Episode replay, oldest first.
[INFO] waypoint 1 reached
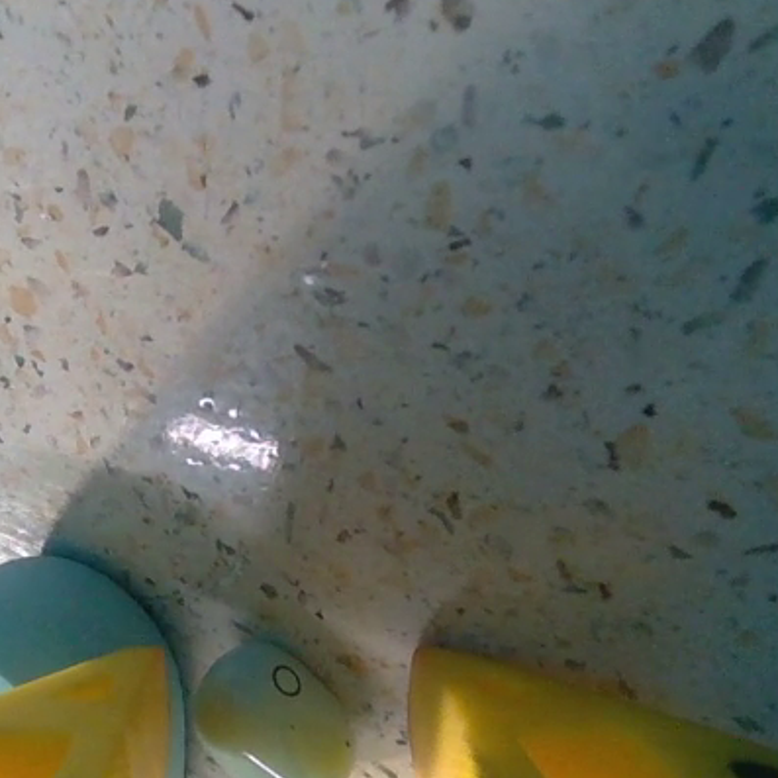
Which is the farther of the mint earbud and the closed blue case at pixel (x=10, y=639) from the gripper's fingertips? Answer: the closed blue case
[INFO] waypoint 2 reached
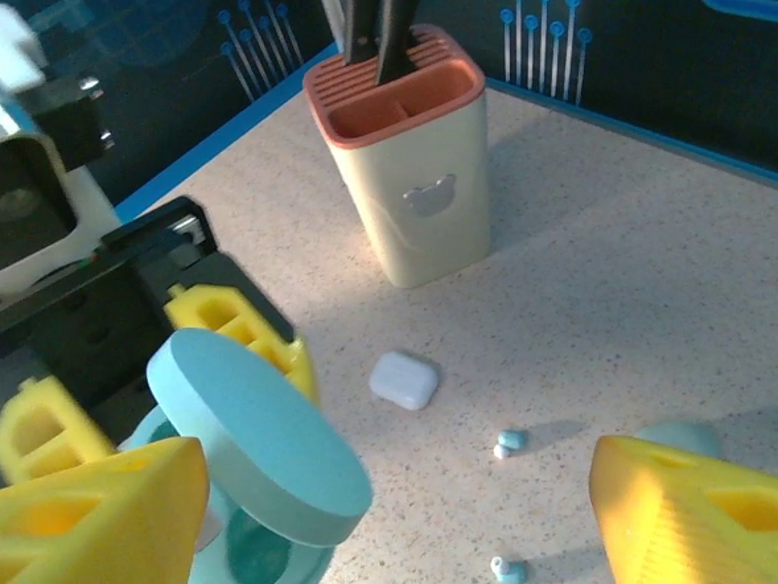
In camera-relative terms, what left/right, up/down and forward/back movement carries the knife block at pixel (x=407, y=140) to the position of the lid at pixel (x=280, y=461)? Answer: left: 1 inch, down: 5 inches, back: 11 inches
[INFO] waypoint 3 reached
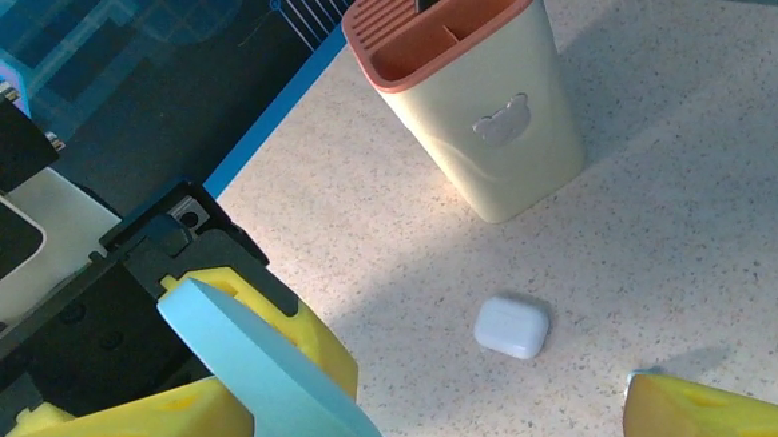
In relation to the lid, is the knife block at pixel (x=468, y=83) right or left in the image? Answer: right
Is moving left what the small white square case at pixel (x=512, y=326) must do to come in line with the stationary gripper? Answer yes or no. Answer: yes
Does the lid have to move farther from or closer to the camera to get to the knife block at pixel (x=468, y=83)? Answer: farther
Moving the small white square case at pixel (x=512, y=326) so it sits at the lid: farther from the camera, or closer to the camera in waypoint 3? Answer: closer
